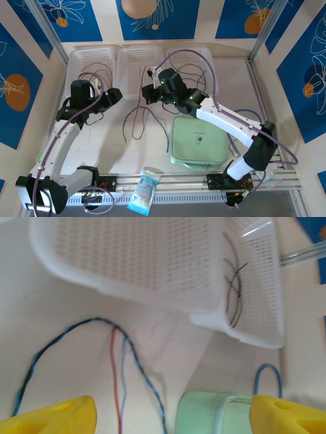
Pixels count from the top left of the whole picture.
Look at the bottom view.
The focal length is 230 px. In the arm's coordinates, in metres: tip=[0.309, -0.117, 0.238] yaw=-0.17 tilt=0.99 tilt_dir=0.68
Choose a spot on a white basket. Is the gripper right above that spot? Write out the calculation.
White basket: at (128, 243)
Spot straight below the gripper: (29, 387)
Error right in the picture ~ 0.113 m
Error up in the picture ~ 0.223 m
Picture right, in the arm's axes = (cos(yaw), sin(yaw)) = (cos(-0.17), sin(-0.17)) = (0.986, -0.169)
Picture up, in the arm's axes = (-sin(yaw), cos(yaw)) = (0.169, 0.986)
Move = error right * picture right + error up * picture up = 0.113 * (0.986, -0.169) + 0.223 * (0.169, 0.986) = (0.149, 0.201) m
Target = tip + move = (0.309, -0.117) + (0.149, 0.201) = (0.458, 0.084) m
Distance to move = sqrt(0.149**2 + 0.201**2) = 0.250 m
Lined up (within 0.02 m)? 0.250 >= 0.02, so no
